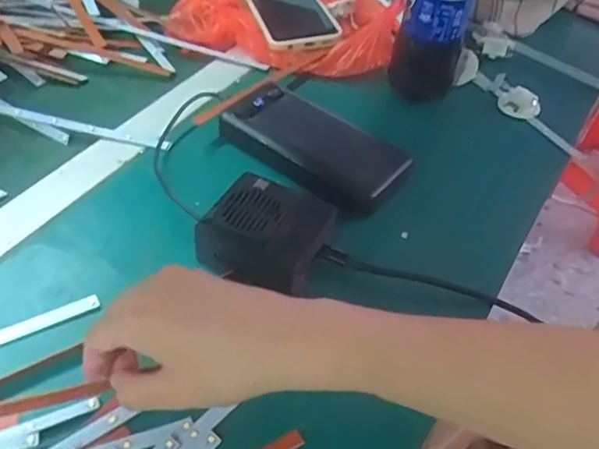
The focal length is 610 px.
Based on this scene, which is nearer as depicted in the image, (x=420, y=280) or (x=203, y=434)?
(x=203, y=434)

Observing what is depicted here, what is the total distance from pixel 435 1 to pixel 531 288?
1.032 metres

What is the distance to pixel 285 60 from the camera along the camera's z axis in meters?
0.595

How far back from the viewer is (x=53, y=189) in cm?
47.3

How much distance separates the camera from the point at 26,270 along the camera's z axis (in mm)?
411

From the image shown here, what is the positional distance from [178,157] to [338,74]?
18.5cm

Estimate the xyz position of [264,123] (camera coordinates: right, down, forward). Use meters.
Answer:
(-0.029, -0.084, 0.506)

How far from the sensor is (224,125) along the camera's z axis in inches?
20.03

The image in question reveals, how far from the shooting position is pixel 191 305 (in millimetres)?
289

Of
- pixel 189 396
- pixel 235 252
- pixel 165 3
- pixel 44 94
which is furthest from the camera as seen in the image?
pixel 165 3

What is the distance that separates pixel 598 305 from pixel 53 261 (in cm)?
127.1

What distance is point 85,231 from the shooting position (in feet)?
1.420

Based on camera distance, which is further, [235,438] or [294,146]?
[294,146]

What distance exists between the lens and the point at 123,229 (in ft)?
1.409

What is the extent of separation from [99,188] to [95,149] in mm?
57

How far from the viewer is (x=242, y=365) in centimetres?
28.4

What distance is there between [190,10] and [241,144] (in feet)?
0.651

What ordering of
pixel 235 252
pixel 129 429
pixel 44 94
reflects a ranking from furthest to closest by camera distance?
1. pixel 44 94
2. pixel 235 252
3. pixel 129 429

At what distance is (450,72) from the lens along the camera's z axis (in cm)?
56.0

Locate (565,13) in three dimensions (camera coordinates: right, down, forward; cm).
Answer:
(29.3, -23.3, 67.2)

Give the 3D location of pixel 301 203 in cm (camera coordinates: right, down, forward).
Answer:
(0.1, -1.5, 44.2)

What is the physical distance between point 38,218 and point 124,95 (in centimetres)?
16.1
